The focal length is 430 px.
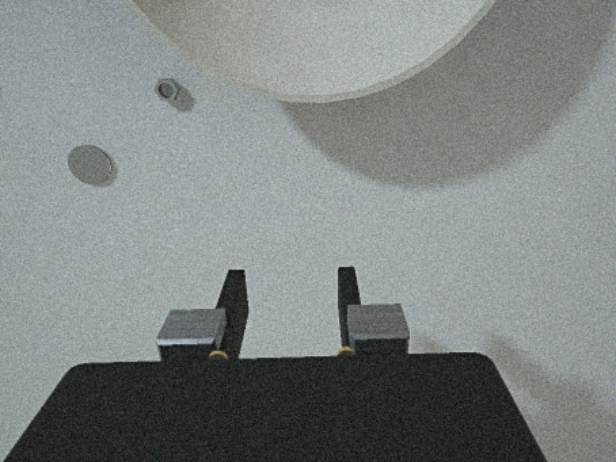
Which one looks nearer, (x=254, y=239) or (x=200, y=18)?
(x=200, y=18)

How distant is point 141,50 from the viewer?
0.662 feet

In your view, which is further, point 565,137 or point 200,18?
point 565,137

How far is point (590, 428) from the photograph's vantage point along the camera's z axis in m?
0.31

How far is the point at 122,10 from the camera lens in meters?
0.20

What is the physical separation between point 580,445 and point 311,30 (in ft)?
1.13

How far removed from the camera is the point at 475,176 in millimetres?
229

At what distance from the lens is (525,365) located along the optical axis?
285 millimetres

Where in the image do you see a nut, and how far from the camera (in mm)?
(160, 92), 207 mm

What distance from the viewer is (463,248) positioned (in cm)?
24.7

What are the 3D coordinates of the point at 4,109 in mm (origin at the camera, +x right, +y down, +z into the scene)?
(-144, -58, 212)

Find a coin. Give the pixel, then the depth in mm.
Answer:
[90, 164], 221 mm

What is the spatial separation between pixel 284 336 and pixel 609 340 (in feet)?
0.70

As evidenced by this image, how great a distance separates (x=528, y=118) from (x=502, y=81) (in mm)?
24

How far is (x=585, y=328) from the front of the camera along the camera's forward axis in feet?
0.90

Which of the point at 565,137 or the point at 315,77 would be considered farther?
the point at 565,137

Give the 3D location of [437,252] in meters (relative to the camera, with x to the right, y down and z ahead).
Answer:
(0.075, 0.013, 0.248)

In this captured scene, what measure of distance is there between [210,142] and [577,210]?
0.20m

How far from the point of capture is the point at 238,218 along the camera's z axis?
0.24m
